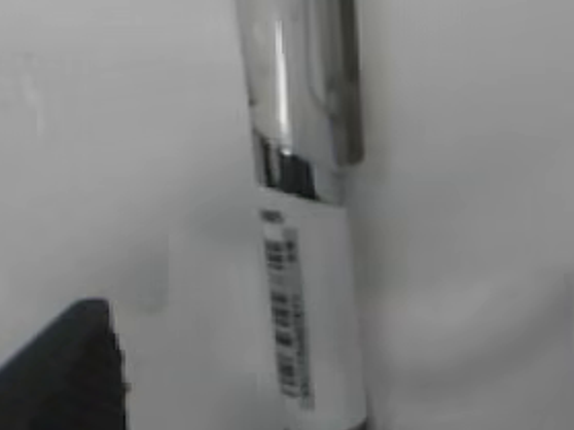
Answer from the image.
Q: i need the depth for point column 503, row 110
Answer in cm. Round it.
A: 14 centimetres
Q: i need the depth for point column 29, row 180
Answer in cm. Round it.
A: 14 centimetres
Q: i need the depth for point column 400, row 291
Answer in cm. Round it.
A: 14 centimetres
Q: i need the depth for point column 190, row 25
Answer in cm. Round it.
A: 14 centimetres
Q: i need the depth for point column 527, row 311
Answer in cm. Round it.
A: 14 centimetres
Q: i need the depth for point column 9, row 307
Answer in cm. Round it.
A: 15 centimetres
